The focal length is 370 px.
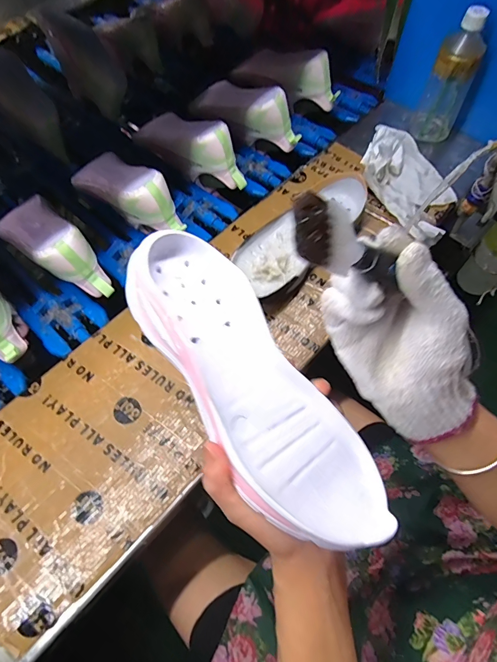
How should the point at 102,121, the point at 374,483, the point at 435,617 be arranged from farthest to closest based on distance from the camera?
the point at 102,121
the point at 435,617
the point at 374,483

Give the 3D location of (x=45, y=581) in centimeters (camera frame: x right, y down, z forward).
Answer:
(-19.9, 24.6, 36.5)

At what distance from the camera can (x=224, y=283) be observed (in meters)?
0.312

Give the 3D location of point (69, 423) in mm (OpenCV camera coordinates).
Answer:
(-212, 110, 438)

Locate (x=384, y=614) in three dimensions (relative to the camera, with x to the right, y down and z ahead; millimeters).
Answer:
(134, 280, 367)

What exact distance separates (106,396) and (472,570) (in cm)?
43.8

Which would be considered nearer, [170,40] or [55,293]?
[55,293]

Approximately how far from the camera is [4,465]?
416 mm

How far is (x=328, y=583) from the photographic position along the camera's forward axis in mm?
261

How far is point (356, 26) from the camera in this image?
78.3cm

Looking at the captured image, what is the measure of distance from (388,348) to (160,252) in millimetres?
193

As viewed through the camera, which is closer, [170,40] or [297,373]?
[297,373]

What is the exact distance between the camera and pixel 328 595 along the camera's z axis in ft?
0.847

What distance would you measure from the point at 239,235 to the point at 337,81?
513 mm

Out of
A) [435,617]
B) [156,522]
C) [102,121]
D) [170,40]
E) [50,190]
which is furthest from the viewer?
[170,40]

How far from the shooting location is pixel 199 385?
266 millimetres

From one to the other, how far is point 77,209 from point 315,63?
496mm

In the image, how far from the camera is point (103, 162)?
1.991 feet

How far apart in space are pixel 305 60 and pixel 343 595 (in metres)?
0.797

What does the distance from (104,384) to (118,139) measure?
1.702 feet

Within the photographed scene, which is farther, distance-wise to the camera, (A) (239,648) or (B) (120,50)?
(B) (120,50)

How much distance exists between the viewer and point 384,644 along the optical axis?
0.350 metres

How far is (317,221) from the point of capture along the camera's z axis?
0.198 m
